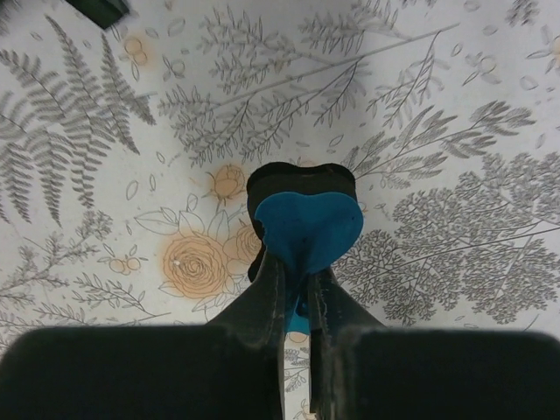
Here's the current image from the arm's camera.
The camera sees pixel (386, 182) at a depth of 8.2 inches.
In this image, the depth of pixel (87, 307) is roughly 9.6 inches.
The difference in camera distance, pixel (225, 261) minus pixel (346, 353), is 7.5 inches.
The camera sees pixel (36, 181) at a depth of 8.7 inches.
In this image, the depth of pixel (64, 129) is roughly 8.3 inches.
The scene depth at pixel (185, 187) is 8.5 inches.
